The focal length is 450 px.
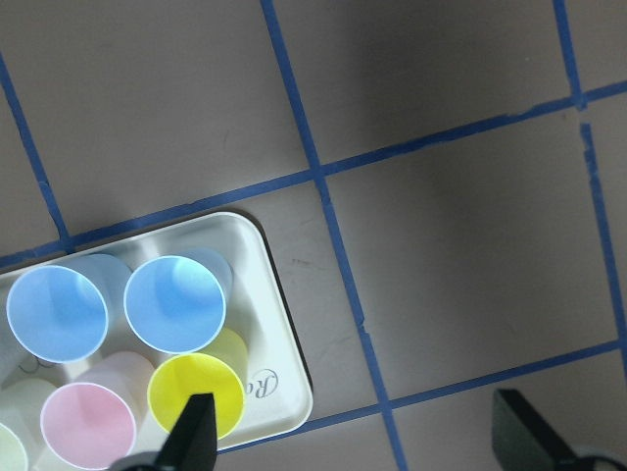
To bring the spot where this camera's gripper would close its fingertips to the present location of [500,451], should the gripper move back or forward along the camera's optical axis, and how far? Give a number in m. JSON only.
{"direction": "back", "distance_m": 0.020}

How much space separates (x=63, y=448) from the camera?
371 mm

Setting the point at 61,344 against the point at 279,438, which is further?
the point at 279,438

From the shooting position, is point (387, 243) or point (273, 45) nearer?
point (273, 45)

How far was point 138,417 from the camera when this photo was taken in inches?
14.58

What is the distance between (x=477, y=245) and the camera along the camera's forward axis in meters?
0.423

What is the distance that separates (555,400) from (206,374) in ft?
1.122

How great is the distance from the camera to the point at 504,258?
0.425 meters

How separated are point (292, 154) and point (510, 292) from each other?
0.243 m

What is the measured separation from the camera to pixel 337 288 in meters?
0.429

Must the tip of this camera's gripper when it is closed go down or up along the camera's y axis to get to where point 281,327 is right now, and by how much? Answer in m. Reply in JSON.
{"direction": "down", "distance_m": 0.028}

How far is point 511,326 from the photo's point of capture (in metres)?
0.437

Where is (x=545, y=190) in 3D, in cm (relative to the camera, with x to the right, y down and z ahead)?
(20.9, -4.2, 41.4)

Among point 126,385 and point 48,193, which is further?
point 48,193

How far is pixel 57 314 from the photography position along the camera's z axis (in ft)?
1.254

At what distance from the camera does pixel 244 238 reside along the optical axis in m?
0.417

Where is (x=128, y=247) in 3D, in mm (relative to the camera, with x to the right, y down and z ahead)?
(-172, 10, 416)

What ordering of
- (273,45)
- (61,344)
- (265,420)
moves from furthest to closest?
(265,420) → (273,45) → (61,344)

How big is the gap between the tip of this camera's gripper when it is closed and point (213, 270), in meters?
0.221

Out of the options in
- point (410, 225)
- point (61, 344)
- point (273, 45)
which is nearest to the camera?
point (61, 344)

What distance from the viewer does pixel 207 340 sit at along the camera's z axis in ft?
1.149

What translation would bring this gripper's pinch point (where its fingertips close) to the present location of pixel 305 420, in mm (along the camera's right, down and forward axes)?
(-23, 119, 279)

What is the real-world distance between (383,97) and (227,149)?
0.145 metres

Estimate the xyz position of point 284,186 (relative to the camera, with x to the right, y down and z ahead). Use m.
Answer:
(-0.029, -0.046, 0.412)

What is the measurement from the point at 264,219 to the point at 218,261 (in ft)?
0.183

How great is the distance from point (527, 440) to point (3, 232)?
0.456m

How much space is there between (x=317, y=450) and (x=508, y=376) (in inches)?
8.03
